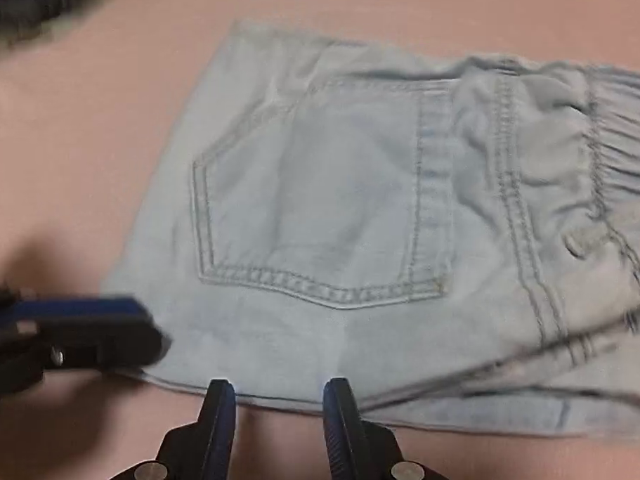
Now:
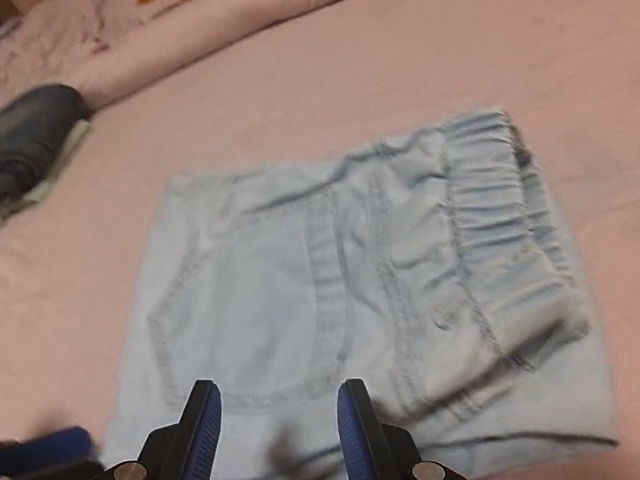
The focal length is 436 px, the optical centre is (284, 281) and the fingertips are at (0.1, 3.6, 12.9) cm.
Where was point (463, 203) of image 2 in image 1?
[608, 141]
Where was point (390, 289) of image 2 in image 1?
[510, 203]
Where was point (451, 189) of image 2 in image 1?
[596, 123]
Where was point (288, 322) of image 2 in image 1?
[381, 207]
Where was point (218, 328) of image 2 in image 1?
[286, 193]
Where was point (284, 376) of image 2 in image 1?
[371, 269]
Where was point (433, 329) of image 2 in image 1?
[566, 256]
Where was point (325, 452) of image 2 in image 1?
[418, 373]
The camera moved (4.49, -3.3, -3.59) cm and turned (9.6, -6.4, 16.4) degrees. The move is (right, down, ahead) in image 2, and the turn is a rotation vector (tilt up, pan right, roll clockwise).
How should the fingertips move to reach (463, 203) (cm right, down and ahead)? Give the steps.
In image 1: (608, 141)
Lens distortion: too large to triangulate
Estimated depth ≈ 15.6 cm
Right of the camera ≈ 6.9 cm
Down from the camera ≈ -3.0 cm
From the fingertips = (right, down, depth) - fingertips = (6.9, -3.0, 15.6) - (0.1, 3.6, 12.9) = (6.8, -6.6, 2.7) cm
Between the fingers? no
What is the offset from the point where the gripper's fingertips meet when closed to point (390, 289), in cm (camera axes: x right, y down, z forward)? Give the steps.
In image 1: (510, 203)
Lens distortion: too large to triangulate
Estimated depth ≈ 16.5 cm
Right of the camera = (x - centre x) * depth / focal length = (390 - 284) * 16.5 / 436 = 4.0 cm
Down from the camera = (y - centre y) * depth / focal length = (289 - 281) * 16.5 / 436 = 0.3 cm
From the fingertips = (right, down, depth) - fingertips = (4.0, 0.3, 16.5) - (0.1, 3.6, 12.9) = (3.9, -3.3, 3.6) cm
Between the fingers? no
